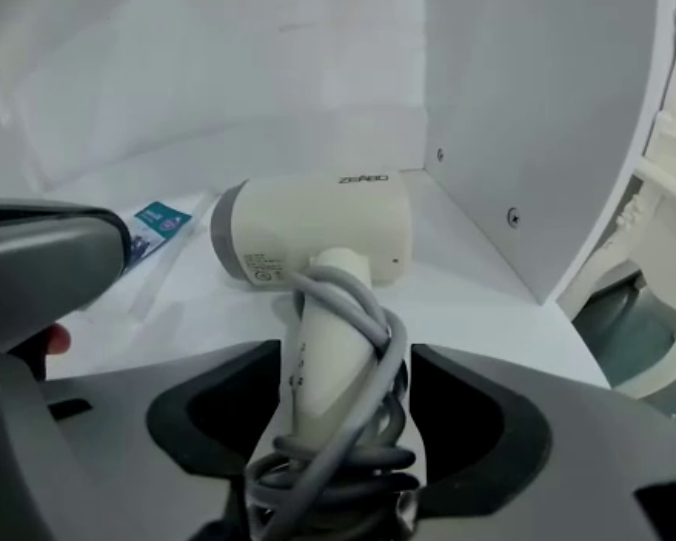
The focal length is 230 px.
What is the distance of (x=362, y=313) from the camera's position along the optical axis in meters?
0.093

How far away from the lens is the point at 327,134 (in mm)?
255

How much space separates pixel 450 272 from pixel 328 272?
112 millimetres

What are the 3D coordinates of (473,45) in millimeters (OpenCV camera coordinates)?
(110, -178, 118)

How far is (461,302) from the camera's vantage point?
0.487 feet

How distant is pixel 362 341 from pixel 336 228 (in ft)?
0.191

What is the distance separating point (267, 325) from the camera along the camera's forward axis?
156 millimetres

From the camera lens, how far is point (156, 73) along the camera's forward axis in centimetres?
18.4

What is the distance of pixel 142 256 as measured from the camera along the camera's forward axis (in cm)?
20.0

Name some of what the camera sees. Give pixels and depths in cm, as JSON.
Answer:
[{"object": "hair dryer", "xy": [316, 233], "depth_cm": 12.1}]

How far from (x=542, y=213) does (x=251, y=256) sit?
18.0 centimetres

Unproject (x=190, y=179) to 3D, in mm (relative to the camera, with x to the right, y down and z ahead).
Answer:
(-214, -124, 285)

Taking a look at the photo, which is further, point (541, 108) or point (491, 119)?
point (491, 119)

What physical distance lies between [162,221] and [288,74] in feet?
0.743

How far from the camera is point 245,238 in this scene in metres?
0.116

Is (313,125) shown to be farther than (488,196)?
Yes

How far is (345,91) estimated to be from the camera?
224 millimetres

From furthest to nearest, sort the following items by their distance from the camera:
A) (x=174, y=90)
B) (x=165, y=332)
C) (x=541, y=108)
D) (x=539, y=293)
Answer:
(x=174, y=90) > (x=165, y=332) > (x=539, y=293) > (x=541, y=108)
